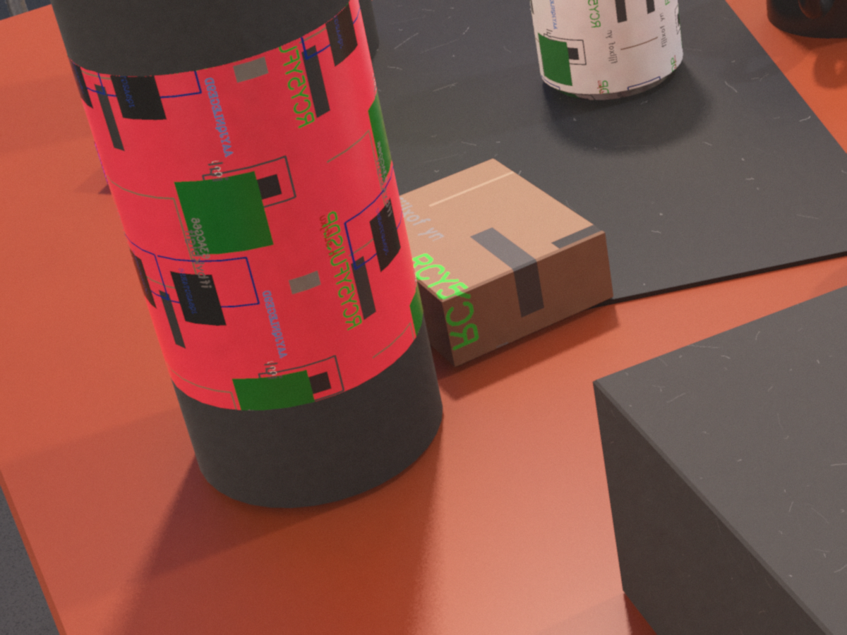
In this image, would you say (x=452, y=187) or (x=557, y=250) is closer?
(x=557, y=250)

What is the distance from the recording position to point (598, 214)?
636 millimetres

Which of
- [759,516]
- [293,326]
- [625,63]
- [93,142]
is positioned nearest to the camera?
[759,516]

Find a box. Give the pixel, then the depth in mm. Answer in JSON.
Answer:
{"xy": [499, 259], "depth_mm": 560}

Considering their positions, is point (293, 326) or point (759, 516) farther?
point (293, 326)

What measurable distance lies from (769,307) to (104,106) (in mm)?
252

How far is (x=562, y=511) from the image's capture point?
0.486 metres

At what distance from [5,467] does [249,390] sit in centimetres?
12.8

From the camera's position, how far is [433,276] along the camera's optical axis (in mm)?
559

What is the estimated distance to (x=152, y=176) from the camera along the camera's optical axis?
44.8 cm

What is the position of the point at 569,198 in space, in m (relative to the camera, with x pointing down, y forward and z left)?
(-0.050, 0.652, -0.062)

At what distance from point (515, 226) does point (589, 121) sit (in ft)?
0.490

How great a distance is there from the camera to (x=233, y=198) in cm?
44.6

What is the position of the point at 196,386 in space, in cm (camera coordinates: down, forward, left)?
(2.2, 49.4, 7.2)

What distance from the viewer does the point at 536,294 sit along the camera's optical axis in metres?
0.562

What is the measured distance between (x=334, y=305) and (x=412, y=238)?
118 mm

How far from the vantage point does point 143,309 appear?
641mm

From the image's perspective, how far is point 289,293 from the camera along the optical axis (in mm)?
465
